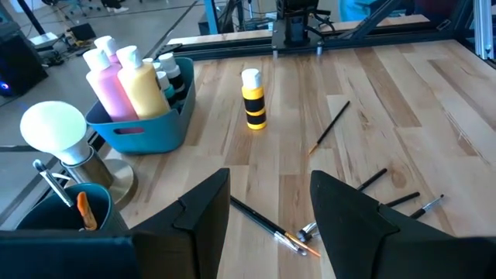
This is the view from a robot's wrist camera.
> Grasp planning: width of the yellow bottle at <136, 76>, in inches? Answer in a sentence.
The true width of the yellow bottle at <136, 76> is 1.8 inches.
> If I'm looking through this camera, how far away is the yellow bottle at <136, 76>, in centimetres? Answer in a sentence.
From the viewpoint of this photo, the yellow bottle at <136, 76> is 33.5 centimetres away.
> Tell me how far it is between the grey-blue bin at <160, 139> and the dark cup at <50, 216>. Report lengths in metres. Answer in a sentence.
Going straight from the grey-blue bin at <160, 139> to the dark cup at <50, 216> covers 0.181 metres.
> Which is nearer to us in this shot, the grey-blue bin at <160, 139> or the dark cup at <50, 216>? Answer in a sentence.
Of the dark cup at <50, 216> and the grey-blue bin at <160, 139>, the one nearer the lens is the dark cup.
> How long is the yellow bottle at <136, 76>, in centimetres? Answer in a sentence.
The span of the yellow bottle at <136, 76> along its longest direction is 10.1 centimetres.
